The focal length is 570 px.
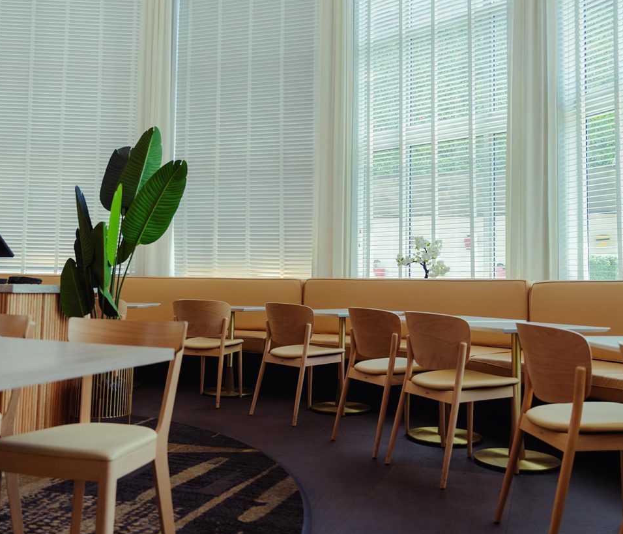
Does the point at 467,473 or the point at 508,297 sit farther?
the point at 508,297

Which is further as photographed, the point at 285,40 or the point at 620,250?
the point at 285,40

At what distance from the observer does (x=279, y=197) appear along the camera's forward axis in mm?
6140

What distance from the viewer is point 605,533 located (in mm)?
2128

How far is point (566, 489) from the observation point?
71.2 inches

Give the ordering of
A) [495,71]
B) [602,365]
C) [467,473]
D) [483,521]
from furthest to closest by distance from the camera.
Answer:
[495,71] → [602,365] → [467,473] → [483,521]

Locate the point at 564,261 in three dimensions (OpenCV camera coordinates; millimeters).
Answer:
(2022, -47, 4592)

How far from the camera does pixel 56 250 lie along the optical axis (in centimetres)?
644

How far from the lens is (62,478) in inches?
55.7

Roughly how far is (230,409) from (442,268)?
84.3 inches

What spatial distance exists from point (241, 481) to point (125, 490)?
20.2 inches

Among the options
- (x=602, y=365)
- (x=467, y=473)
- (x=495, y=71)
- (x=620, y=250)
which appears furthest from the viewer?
(x=495, y=71)

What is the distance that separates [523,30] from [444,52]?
80cm

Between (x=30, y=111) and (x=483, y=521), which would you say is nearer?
(x=483, y=521)

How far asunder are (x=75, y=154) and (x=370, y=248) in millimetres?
3574

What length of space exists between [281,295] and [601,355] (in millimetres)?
2811

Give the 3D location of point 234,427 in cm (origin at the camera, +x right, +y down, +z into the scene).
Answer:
(-50, 104, 370)

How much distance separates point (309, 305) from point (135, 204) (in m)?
2.25

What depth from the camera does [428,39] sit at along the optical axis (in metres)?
5.51

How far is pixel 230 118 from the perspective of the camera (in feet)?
20.9

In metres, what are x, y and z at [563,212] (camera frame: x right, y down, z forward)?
(2.03, -0.44, 4.62)

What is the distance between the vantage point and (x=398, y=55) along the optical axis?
5665mm

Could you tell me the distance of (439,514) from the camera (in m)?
2.30
